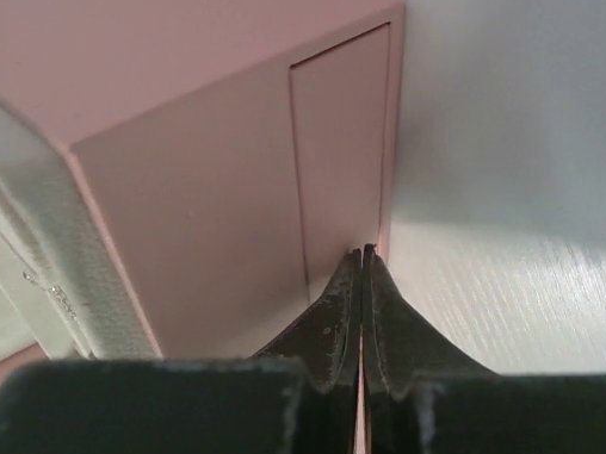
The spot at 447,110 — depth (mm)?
Estimated at 118 millimetres.
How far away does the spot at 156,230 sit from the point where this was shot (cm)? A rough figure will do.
Around 9 centimetres.
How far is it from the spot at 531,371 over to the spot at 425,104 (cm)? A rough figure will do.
approx 9 centimetres
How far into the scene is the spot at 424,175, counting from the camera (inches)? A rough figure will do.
I'd estimate 5 inches.
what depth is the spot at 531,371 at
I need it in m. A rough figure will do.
It's about 0.15 metres away.
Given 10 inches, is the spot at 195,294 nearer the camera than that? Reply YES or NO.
YES
